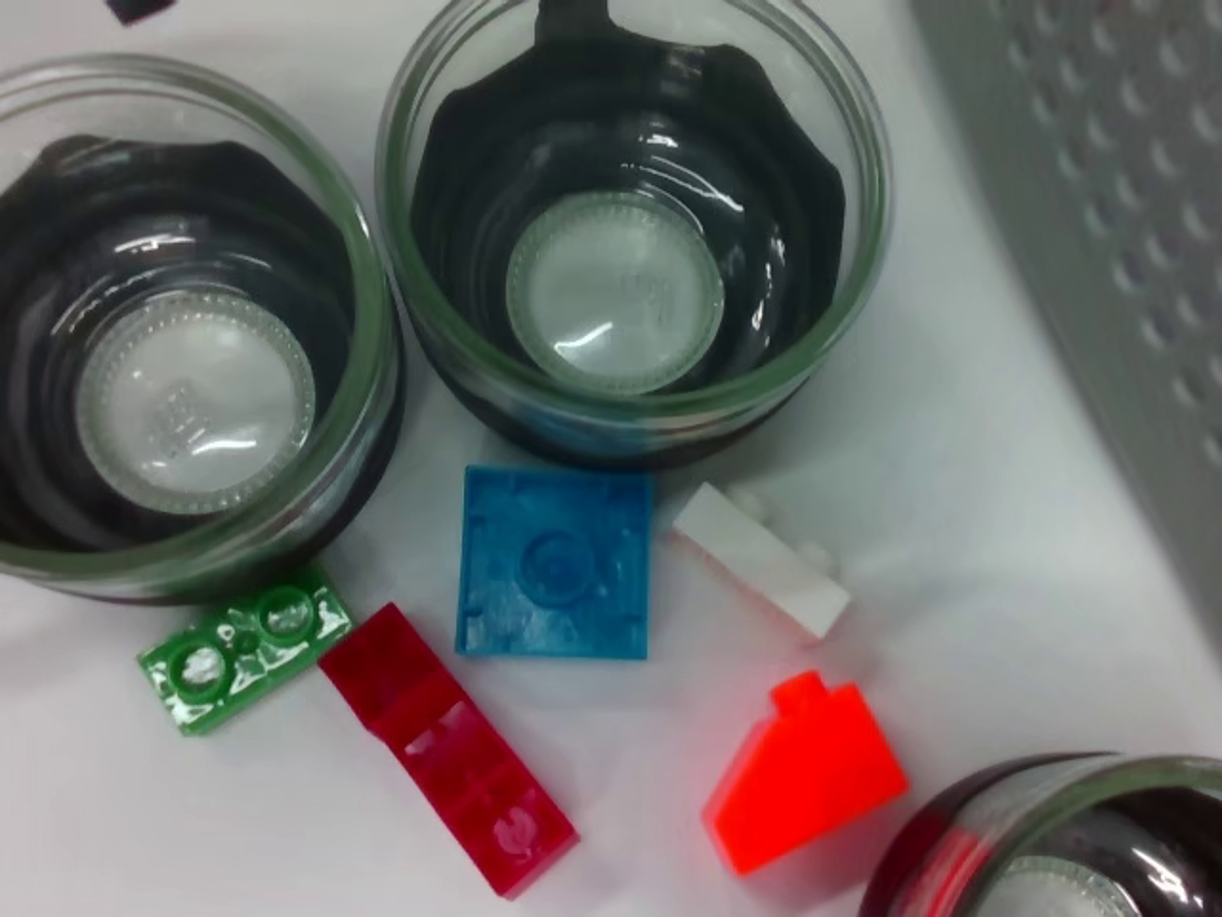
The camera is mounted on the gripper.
How long is the red sloped block @ (812, 768)?
(1) 0.054 metres
(2) 0.031 metres
2
What's the actual width across the green block @ (252, 644)?
0.015 metres.
Quick one: depth of the green block @ (252, 644)?
(1) 0.093 metres
(2) 0.189 metres
(3) 0.046 metres
2
